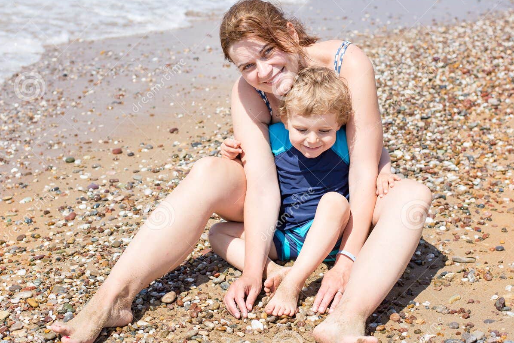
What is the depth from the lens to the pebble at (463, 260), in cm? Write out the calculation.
Edges: (451, 259), (475, 260)
Real size across the view ~ 17.1 cm
Apparent size = sqrt((475 - 451)**2 + (260 - 259)**2) = 24 px
Focal length ~ 620 px
Depth = focal length * real size / apparent size = 620 * 17.1 / 24 = 441.8 cm
